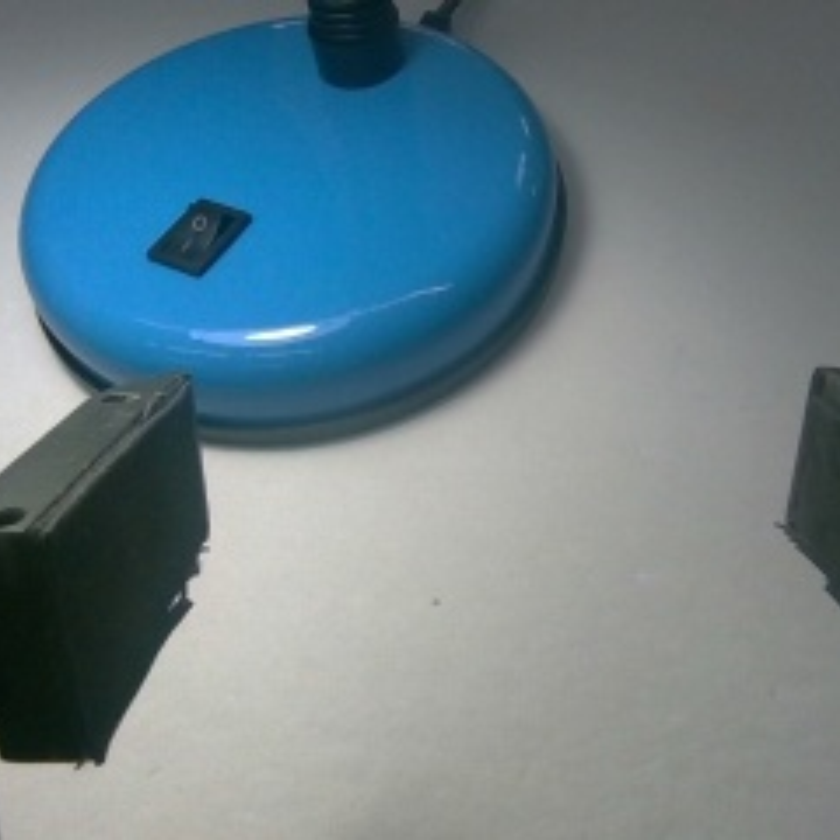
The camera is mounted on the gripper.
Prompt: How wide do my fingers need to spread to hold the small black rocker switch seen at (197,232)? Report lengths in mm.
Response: 20 mm

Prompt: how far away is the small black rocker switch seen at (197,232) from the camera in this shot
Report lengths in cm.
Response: 17.5 cm

